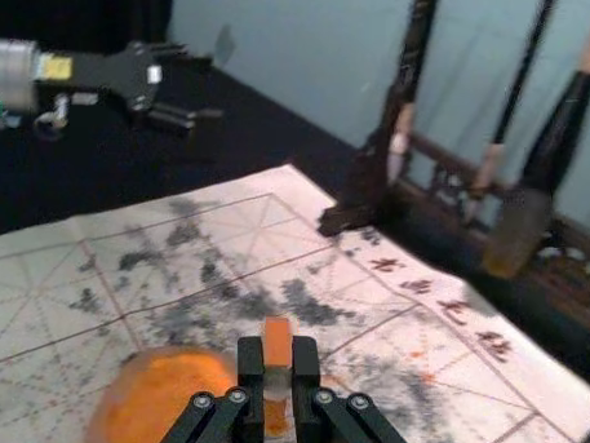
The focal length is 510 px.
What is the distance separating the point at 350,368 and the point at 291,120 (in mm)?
423

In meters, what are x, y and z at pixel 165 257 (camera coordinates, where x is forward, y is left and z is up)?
(0.421, 0.108, -0.030)

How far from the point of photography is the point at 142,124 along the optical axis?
394 mm

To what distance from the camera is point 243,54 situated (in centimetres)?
80.4

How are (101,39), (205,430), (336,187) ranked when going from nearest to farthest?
(205,430) → (336,187) → (101,39)

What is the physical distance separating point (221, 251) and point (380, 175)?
154 millimetres

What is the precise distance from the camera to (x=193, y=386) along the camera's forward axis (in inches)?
11.93

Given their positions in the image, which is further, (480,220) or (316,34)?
(316,34)

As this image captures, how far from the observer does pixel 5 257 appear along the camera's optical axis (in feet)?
1.273

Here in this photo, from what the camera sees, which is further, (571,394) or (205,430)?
(571,394)

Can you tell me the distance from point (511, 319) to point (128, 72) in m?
0.359

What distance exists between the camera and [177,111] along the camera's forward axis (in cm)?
39.3

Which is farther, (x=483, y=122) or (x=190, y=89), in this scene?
(x=190, y=89)

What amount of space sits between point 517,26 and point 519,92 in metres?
0.165

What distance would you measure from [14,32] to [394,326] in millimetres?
866

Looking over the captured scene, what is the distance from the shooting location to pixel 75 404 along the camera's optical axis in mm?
295

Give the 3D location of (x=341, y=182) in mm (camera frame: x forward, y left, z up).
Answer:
(561, -50, 43)

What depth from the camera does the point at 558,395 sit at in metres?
0.352

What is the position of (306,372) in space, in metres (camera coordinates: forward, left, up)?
(0.145, -0.003, -0.042)

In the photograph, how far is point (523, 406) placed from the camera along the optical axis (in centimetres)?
34.0

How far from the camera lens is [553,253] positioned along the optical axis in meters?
0.358

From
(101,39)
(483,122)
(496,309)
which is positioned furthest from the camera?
(101,39)

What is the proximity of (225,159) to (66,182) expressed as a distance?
6.92 inches
